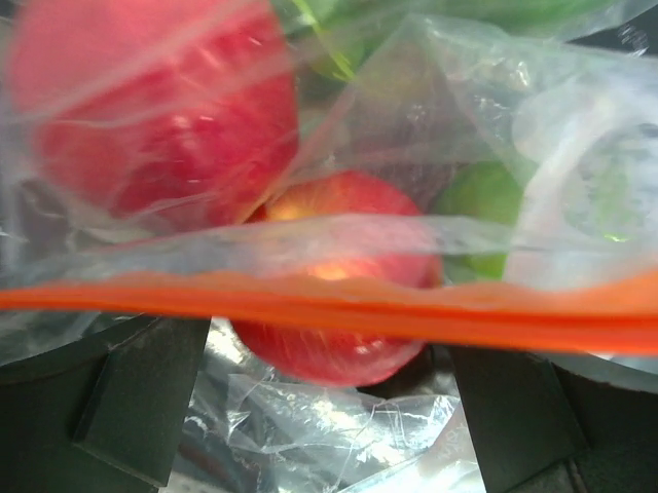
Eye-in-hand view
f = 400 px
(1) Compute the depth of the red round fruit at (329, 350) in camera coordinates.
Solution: 12.3cm
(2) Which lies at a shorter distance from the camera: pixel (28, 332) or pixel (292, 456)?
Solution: Pixel (28, 332)
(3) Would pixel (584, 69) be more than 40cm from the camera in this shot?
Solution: No
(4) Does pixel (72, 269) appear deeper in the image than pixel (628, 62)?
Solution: No
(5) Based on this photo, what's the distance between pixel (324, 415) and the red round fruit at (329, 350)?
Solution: 12.3cm
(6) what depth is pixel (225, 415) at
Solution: 20.5cm
